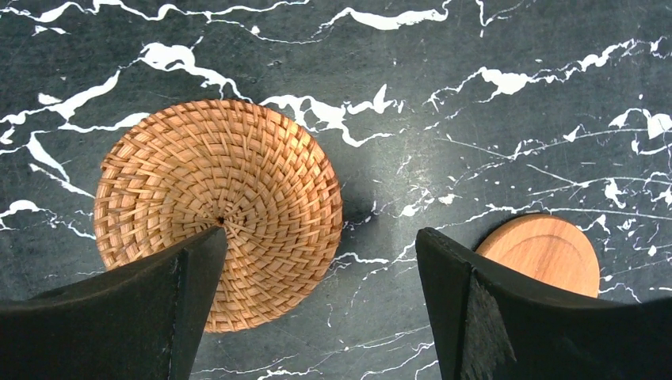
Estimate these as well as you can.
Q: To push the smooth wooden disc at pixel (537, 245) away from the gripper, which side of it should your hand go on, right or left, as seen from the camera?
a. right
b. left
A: b
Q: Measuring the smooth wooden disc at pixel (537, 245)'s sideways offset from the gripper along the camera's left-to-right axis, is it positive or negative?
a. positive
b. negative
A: a
